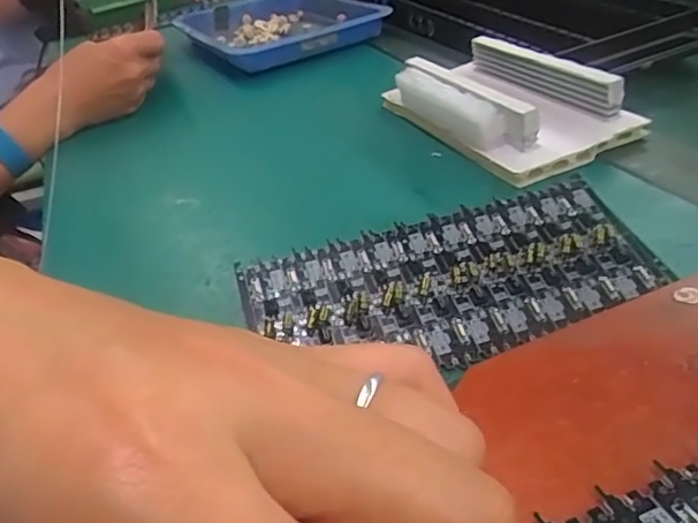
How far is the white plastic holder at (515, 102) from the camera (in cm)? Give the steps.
Edge pixels: (405, 63), (647, 134)
Physical size: about 16.1 cm
Size in the image = sqrt((647 - 405)^2 + (134 - 63)^2) = 252 px
Focal length: about 640 px
Distance from the camera = focal length * physical size / size in the image = 640 * 16.1 / 252 = 40.9 cm
